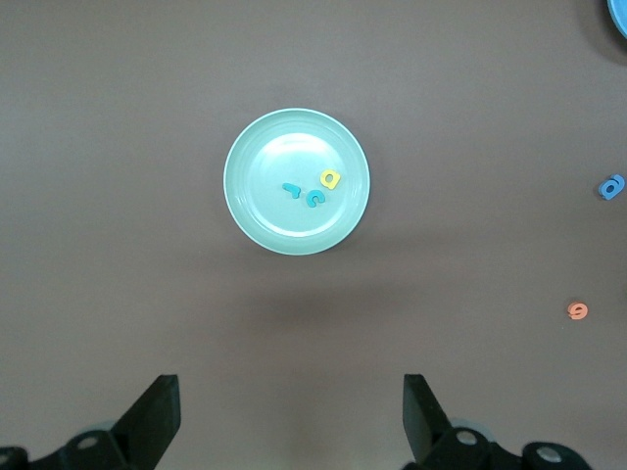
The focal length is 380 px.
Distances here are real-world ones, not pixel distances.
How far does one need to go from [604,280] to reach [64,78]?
0.822m

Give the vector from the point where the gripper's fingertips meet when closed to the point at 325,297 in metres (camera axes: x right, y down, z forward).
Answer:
(0.024, 0.024, 0.404)

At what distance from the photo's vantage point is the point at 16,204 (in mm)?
548

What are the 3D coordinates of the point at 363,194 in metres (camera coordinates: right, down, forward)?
(0.064, -0.061, 0.516)

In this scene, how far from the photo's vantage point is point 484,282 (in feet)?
1.839

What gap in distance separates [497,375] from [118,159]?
0.653m

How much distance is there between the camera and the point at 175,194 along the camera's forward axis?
21.33 inches

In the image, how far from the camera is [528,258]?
552 millimetres

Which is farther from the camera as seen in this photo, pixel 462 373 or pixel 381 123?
pixel 462 373

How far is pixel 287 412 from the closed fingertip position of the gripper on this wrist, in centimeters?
49.4

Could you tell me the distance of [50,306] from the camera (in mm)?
578

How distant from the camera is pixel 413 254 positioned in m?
0.554

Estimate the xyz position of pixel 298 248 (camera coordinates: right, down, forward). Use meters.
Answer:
(-0.026, 0.013, 0.538)

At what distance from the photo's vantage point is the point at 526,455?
0.324 feet

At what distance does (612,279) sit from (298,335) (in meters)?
0.475

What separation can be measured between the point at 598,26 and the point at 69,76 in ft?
2.317

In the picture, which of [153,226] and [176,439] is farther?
[176,439]

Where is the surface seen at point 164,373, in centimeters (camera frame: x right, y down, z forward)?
(-24.1, 21.2, 59.6)

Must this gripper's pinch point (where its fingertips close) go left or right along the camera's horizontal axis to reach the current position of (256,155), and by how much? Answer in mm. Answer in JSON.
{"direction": "left", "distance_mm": 73}

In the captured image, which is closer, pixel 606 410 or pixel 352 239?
pixel 352 239

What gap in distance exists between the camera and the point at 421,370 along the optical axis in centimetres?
58.9

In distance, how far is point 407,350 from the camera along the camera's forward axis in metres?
0.583

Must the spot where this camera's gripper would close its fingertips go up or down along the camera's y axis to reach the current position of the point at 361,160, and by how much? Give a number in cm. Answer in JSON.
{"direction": "up", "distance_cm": 16.8}

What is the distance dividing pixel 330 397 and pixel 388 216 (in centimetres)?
29.9

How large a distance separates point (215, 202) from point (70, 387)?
38.9 centimetres
